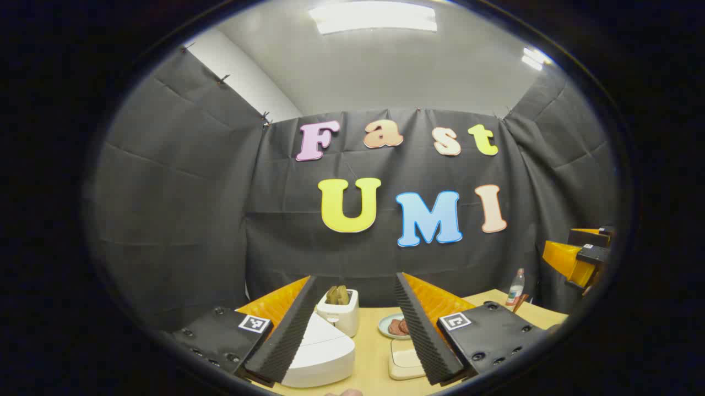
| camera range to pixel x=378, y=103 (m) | 2.445 |
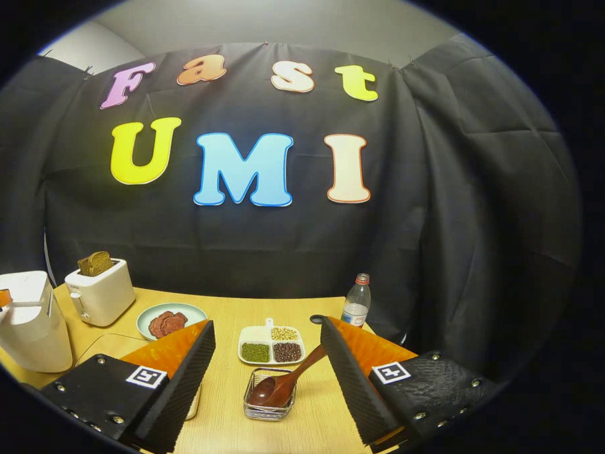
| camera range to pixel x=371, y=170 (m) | 0.786 |
